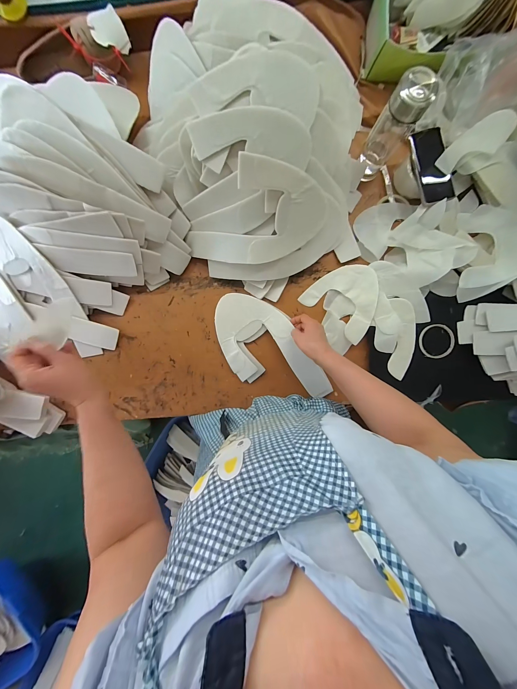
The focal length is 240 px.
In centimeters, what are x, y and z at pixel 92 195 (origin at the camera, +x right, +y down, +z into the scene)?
(-30.7, -27.6, 43.8)

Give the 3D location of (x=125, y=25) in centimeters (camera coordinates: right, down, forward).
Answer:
(-28.8, -69.4, 51.5)

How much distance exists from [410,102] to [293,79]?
20.5cm

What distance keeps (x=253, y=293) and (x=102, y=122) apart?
0.433m

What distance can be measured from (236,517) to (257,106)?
1.880 ft

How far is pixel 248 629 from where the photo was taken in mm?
147

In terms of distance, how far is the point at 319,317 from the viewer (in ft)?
1.994

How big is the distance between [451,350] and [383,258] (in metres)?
0.283

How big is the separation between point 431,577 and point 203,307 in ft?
1.869

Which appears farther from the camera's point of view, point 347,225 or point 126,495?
point 347,225

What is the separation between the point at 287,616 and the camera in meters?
0.150

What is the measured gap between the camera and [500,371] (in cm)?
54.1

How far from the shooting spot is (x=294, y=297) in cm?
60.5

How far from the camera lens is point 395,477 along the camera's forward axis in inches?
7.81

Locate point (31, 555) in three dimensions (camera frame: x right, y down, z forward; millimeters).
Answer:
(-980, 911, 1024)

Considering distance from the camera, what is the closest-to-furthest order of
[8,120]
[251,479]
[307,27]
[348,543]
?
[348,543], [251,479], [8,120], [307,27]

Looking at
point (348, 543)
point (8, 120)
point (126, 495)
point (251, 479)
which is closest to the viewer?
point (348, 543)

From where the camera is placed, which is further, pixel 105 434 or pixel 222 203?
pixel 222 203

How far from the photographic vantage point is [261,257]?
0.531 meters

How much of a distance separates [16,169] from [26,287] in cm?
24.3

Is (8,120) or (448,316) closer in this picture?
(8,120)

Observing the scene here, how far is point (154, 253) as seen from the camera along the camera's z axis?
53.1 centimetres

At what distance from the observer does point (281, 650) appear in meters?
0.138
